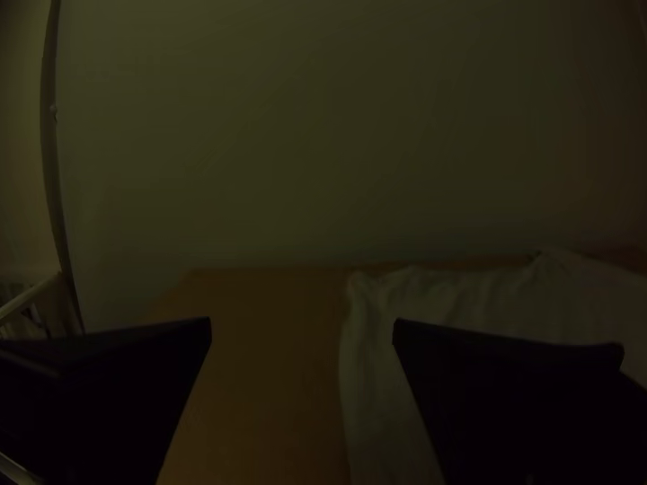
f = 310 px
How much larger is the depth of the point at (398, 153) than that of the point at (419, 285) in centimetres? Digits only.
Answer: 9.8
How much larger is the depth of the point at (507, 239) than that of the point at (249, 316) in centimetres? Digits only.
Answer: 20.6
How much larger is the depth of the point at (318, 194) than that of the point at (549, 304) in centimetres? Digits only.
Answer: 20.0
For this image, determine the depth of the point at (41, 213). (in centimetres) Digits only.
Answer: 55.8
